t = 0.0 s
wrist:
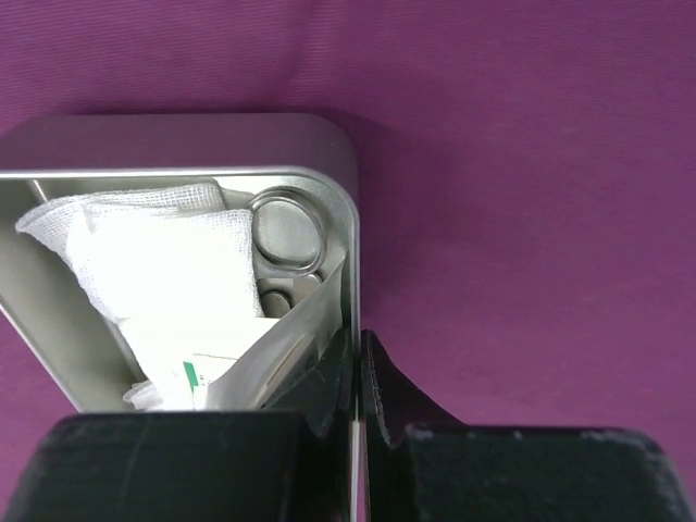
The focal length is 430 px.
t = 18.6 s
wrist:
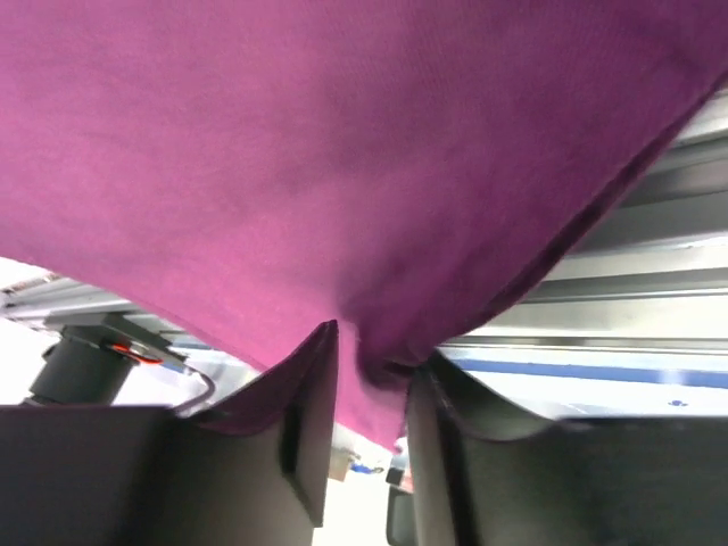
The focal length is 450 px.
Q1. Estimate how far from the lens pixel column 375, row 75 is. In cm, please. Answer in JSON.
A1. {"result_cm": 6.7}

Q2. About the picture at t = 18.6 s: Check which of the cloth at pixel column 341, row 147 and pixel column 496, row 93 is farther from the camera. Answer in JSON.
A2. {"result": "cloth at pixel column 341, row 147"}

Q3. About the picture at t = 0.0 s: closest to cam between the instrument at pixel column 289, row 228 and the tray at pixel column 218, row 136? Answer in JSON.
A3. {"result": "tray"}

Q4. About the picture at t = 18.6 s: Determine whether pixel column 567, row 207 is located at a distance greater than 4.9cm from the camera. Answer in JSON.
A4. {"result": true}

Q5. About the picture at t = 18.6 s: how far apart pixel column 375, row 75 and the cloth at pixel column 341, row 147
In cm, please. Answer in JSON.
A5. {"result_cm": 1.9}

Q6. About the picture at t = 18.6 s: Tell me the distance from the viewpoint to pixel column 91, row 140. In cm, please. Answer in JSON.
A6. {"result_cm": 11.1}

